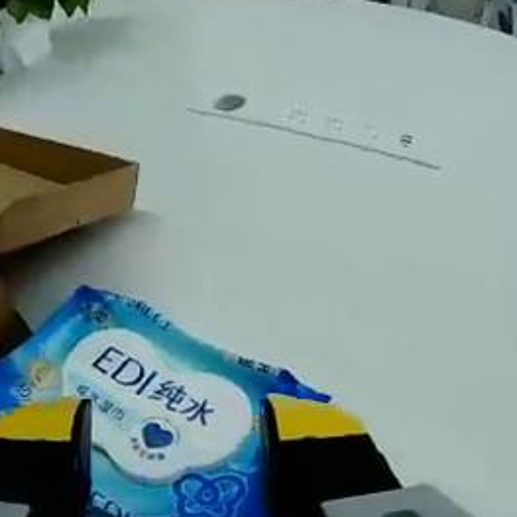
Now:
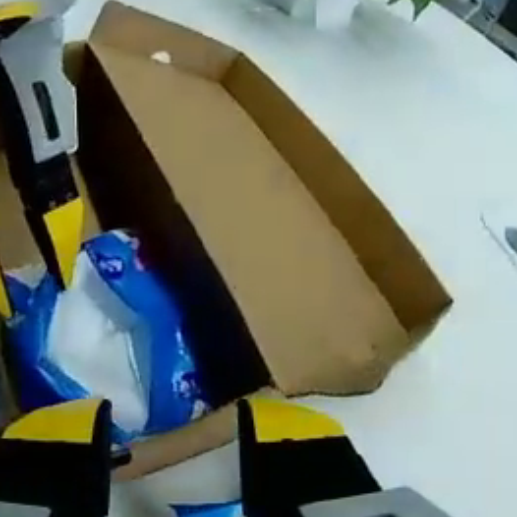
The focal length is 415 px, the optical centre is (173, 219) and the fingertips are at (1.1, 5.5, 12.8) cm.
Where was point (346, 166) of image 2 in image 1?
[50, 142]
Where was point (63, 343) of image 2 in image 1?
out of view
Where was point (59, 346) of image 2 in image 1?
out of view
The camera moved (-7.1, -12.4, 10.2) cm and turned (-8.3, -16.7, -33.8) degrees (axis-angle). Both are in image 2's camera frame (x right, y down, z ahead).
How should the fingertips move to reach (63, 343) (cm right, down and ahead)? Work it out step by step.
Match in image 1: out of view, so can't triangulate
Depth: about 18.9 cm
Right of the camera: about -5.3 cm
Down from the camera: about 6.0 cm
Offset = (right, down, depth) - fingertips = (-5.3, 6.0, 18.9) - (1.1, 5.5, 12.8) = (-6.4, 0.5, 6.1) cm
Between the fingers? no
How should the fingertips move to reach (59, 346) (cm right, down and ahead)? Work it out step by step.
Match in image 1: out of view, so can't triangulate
Depth: about 18.7 cm
Right of the camera: about -5.4 cm
Down from the camera: about 6.1 cm
Offset = (right, down, depth) - fingertips = (-5.4, 6.1, 18.7) - (1.1, 5.5, 12.8) = (-6.5, 0.6, 5.9) cm
Between the fingers? no
